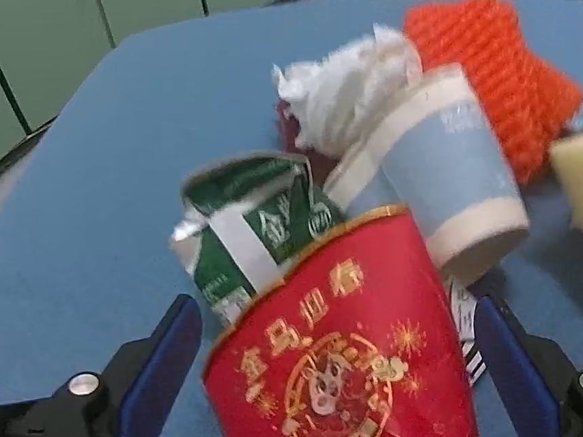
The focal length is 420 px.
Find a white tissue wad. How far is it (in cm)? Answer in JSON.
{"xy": [358, 89], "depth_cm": 17.8}
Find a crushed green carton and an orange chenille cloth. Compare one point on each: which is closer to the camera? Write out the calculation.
Crushed green carton: at (256, 226), depth ≈ 16.3 cm
Orange chenille cloth: at (495, 82), depth ≈ 18.3 cm
Comparison: 16.3 < 18.3
Closer: crushed green carton
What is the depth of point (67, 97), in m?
1.269
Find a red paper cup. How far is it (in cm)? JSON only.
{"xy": [345, 376], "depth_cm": 10.1}
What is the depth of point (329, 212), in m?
0.180
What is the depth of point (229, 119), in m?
0.280
